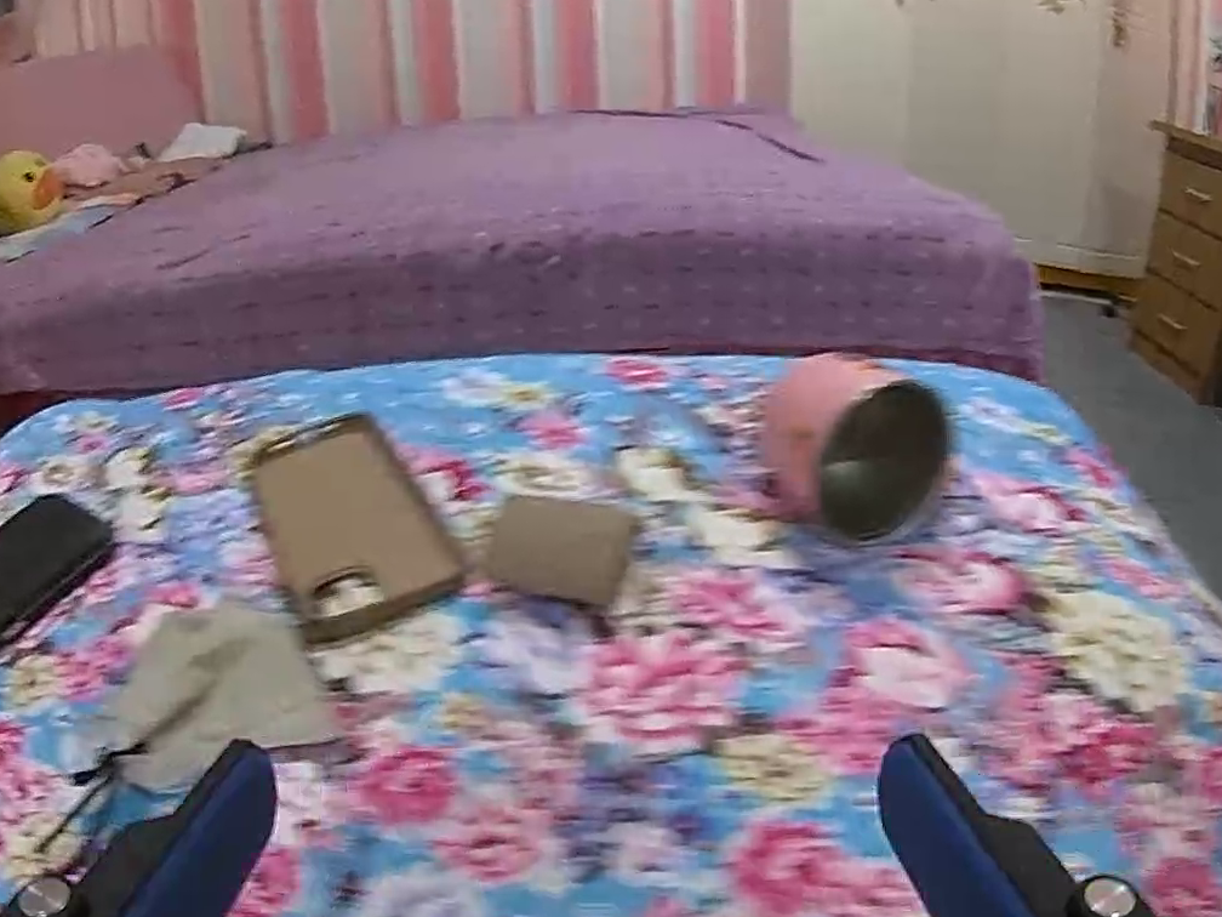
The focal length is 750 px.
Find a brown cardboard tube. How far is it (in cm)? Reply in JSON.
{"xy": [558, 550], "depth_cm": 28.9}
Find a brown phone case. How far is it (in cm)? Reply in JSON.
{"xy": [354, 527], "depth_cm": 33.7}
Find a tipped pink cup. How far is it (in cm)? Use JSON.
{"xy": [862, 448], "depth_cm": 33.6}
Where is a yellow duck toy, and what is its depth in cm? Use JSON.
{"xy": [20, 188], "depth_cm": 131.8}
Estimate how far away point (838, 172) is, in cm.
114.1
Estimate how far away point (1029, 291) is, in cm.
90.1
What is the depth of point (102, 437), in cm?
41.8
